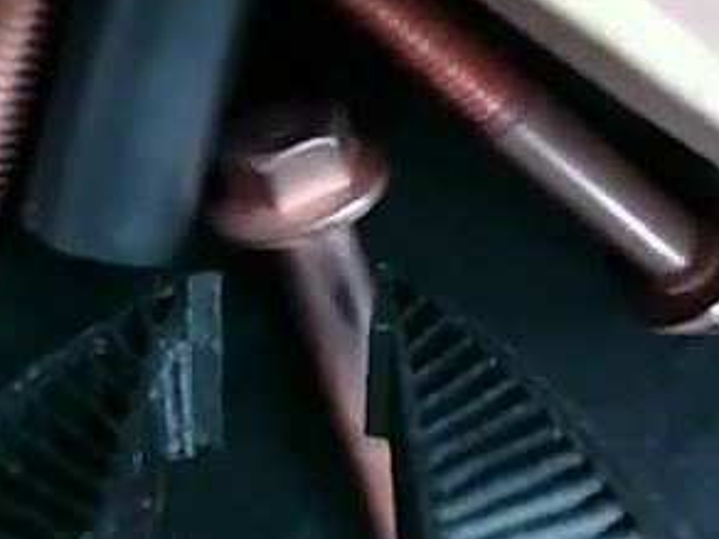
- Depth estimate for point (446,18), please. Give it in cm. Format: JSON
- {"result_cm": 11.4}
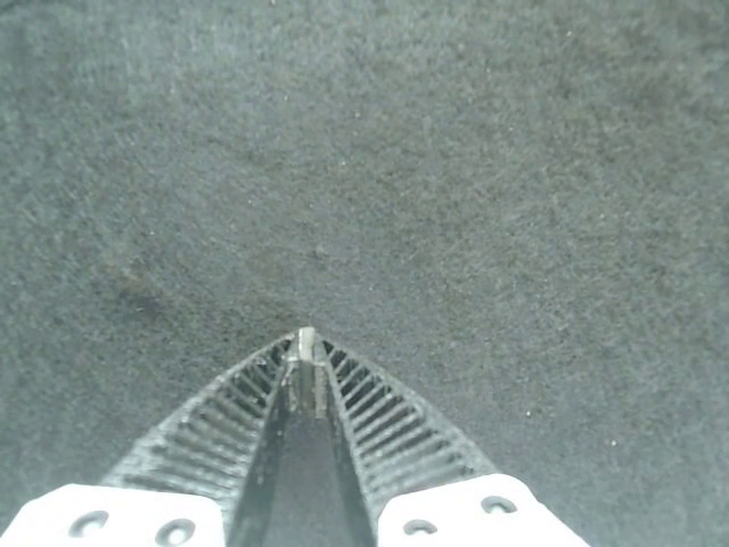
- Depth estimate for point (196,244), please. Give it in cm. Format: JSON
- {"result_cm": 14.6}
